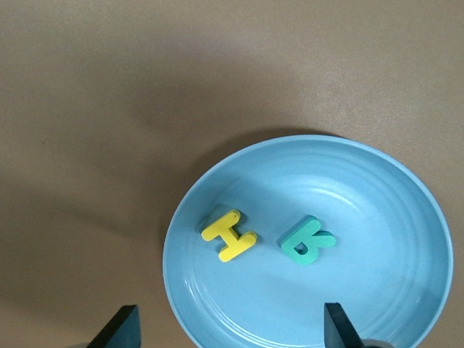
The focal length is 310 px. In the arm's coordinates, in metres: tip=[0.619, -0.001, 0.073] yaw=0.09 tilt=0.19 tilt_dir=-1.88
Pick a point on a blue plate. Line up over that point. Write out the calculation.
Blue plate: at (250, 309)
Going straight down, the gripper lands at: (243, 251)
Gap right in the picture: about 0.003 m
Gap up in the picture: about -0.055 m
Picture right, in the arm's axes = (cos(yaw), sin(yaw)) = (cos(0.09), sin(0.09)) = (0.996, 0.090)
Picture up, in the arm's axes = (-sin(yaw), cos(yaw)) = (-0.090, 0.996)
Move = gap right * picture right + gap up * picture up = 0.003 * (0.996, 0.090) + (-0.055) * (-0.090, 0.996) = (0.008, -0.055) m
Goal = tip + move = (0.619, -0.001) + (0.008, -0.055) = (0.627, -0.056) m
Length of the move = sqrt(0.008^2 + (-0.055)^2) = 0.056 m
Lined up before moving (within 0.02 m)? 0.056 >= 0.02, so no
